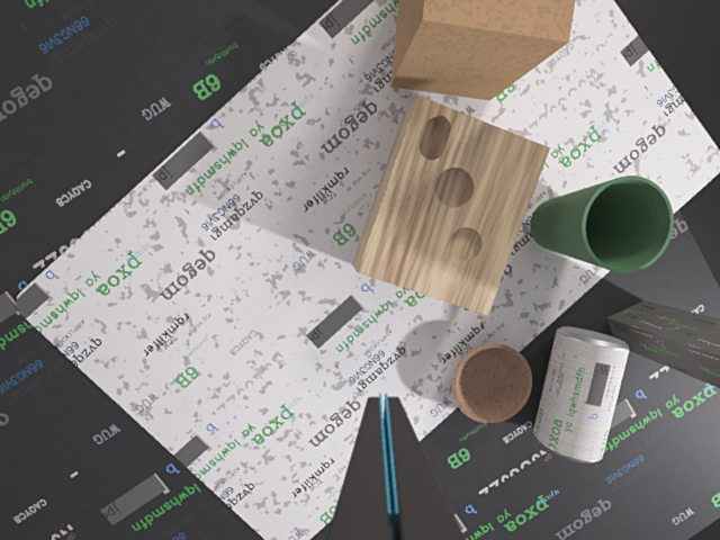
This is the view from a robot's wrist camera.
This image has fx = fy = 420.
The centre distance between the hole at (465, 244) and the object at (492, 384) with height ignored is 15.4 cm.
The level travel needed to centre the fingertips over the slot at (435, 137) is 15.2 cm.
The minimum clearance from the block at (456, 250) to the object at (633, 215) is 3.1 cm.
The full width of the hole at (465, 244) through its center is 2.9 cm.
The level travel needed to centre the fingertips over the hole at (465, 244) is 11.4 cm.
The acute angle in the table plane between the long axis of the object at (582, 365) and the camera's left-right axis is 80°.
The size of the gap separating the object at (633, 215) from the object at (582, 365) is 7.4 cm.
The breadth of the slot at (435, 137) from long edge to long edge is 2.1 cm.
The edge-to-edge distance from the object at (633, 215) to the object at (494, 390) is 10.6 cm.
